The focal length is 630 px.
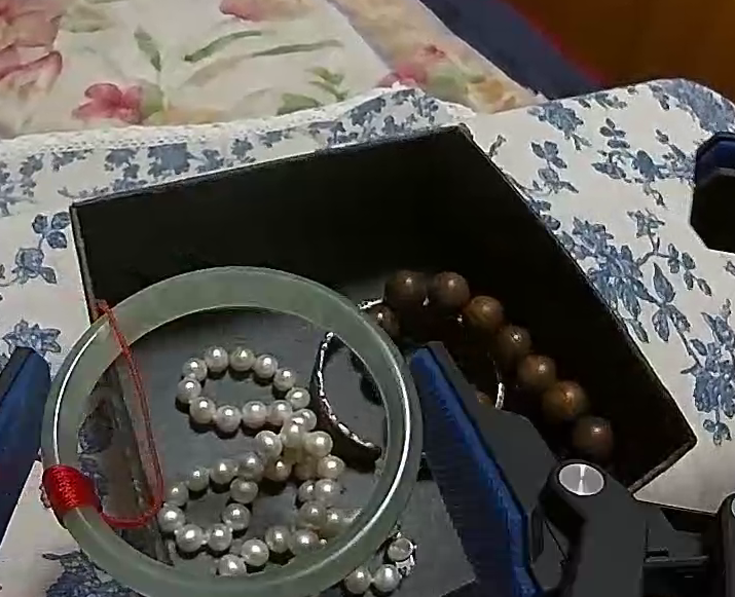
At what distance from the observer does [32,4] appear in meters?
0.819

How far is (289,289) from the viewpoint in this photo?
0.431 feet

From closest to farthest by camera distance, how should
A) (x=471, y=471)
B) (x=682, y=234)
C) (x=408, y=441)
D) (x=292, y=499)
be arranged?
(x=471, y=471) → (x=408, y=441) → (x=292, y=499) → (x=682, y=234)

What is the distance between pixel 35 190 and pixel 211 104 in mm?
255

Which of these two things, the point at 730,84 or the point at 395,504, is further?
the point at 730,84

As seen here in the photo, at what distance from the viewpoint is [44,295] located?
0.202 m

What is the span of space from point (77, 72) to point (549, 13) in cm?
125.0

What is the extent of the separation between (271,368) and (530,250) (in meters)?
0.087

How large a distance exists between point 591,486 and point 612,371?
0.093 m

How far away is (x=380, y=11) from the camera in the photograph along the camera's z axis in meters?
0.931

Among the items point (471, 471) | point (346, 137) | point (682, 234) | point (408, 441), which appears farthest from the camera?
point (346, 137)

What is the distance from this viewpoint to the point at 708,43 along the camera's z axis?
1.152m

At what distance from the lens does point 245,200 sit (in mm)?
181

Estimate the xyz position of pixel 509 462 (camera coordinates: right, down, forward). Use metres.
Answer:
(0.021, 0.024, 0.090)

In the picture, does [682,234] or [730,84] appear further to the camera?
[730,84]

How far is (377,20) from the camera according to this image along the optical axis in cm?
90.8

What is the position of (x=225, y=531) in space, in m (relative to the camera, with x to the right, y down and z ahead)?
(-0.035, 0.064, 0.161)

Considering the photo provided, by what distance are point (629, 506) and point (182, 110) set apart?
721 millimetres

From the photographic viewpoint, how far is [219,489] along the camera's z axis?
16.9cm

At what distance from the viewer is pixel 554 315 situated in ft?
0.612

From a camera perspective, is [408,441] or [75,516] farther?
[408,441]

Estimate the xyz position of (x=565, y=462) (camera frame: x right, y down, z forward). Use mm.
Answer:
(30, 25, 88)

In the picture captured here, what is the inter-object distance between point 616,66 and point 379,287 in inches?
56.21
